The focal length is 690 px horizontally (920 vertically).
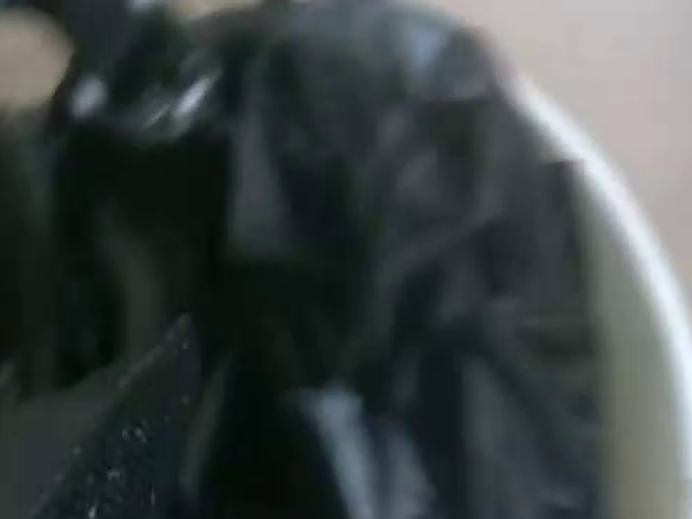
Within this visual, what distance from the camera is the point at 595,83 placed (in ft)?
1.885

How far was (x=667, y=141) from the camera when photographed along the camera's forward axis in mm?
521

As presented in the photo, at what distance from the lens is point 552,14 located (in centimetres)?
60.8

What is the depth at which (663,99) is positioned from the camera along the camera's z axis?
1.704 feet

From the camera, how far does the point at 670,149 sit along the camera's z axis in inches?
20.41

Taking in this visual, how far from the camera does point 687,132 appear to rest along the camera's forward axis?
504 millimetres

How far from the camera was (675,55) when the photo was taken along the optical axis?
0.507 m

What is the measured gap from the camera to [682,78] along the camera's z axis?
0.504 meters
